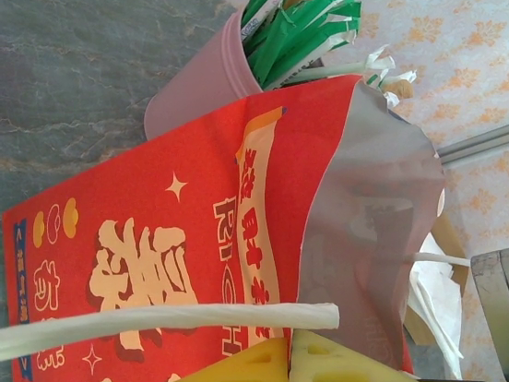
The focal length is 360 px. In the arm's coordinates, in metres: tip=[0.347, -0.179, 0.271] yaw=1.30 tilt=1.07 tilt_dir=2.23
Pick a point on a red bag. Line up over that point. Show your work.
Red bag: pixel (191, 219)
Going straight down, the gripper lands at: (143, 348)
Error right in the image ≈ 0.001 m
Error up in the image ≈ 0.050 m
Image right, in the arm's axes = (cos(yaw), sin(yaw)) = (cos(1.30), sin(1.30)) = (0.267, 0.964)
Image up, in the arm's axes = (-sin(yaw), cos(yaw)) = (-0.964, 0.267)
Move = error right × image right + error up × image up = 0.001 × (0.267, 0.964) + 0.050 × (-0.964, 0.267) = (-0.048, 0.014) m
New position = tip + move = (0.347, -0.179) + (-0.048, 0.014) = (0.299, -0.165) m
Length of the move = √((-0.048)² + 0.014²) = 0.050 m
Lined up to begin with (within 0.02 m)? 0.050 ≥ 0.02, so no
